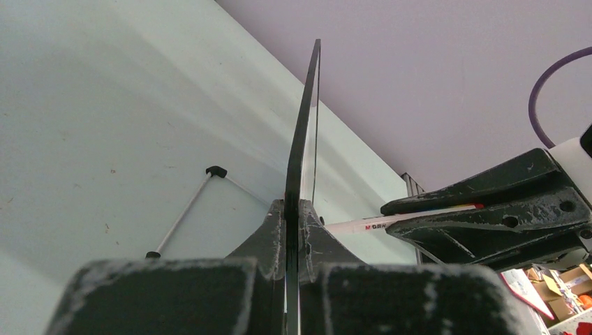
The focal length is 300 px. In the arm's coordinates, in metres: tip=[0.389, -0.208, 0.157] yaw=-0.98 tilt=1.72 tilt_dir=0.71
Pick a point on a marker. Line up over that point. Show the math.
Marker: at (377, 222)
Going straight down, the gripper lands at: (169, 320)
Error right in the image ≈ 0.082 m
Error up in the image ≈ 0.039 m
Image right, in the arm's axes = (cos(yaw), sin(yaw)) = (cos(-0.98), sin(-0.98)) = (0.557, -0.830)
Image up, in the arm's axes = (-sin(yaw), cos(yaw)) = (0.830, 0.557)
Move = error right × image right + error up × image up = 0.082 × (0.557, -0.830) + 0.039 × (0.830, 0.557) = (0.078, -0.046) m
Target = tip + move = (0.389, -0.208) + (0.078, -0.046) = (0.467, -0.254) m
Distance to move = √(0.078² + (-0.046)²) = 0.091 m
Already lined up (within 0.02 m)? 0.091 ≥ 0.02, so no
